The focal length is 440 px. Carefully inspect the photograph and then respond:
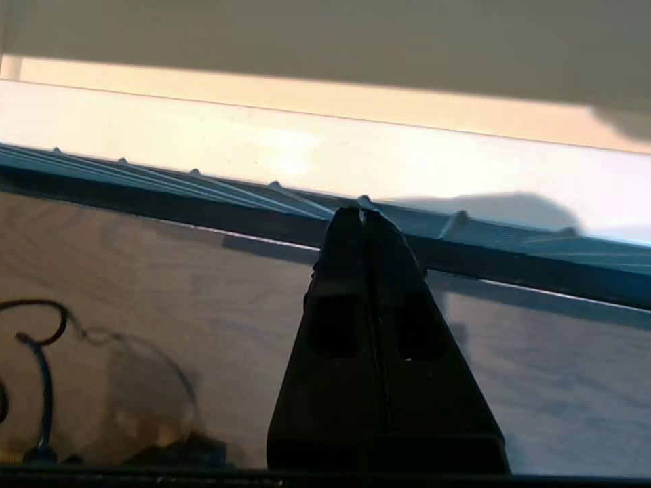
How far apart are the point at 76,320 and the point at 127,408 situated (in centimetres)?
14.3

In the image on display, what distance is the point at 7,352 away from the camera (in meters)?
0.628

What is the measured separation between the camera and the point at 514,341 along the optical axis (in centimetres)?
48.2

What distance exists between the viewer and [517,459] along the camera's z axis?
1.589ft

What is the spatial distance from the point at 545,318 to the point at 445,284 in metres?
0.112

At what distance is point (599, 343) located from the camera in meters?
0.463

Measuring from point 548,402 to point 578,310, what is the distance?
0.106m

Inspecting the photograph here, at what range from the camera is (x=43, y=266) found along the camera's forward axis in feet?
2.022

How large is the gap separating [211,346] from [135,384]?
126mm

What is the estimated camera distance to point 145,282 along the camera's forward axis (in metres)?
0.581

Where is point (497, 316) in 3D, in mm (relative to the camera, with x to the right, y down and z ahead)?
(191, 81, 486)

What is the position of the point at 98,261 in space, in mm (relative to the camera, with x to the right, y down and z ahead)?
(-315, 24, 597)

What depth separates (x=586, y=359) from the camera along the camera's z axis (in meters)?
0.465

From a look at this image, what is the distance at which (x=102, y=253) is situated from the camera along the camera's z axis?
1.956 ft

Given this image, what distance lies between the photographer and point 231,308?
55.5 cm

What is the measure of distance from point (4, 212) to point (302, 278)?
461 mm

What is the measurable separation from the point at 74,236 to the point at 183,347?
0.225 meters

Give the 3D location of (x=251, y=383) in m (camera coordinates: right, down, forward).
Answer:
(-0.095, 0.176, 0.549)
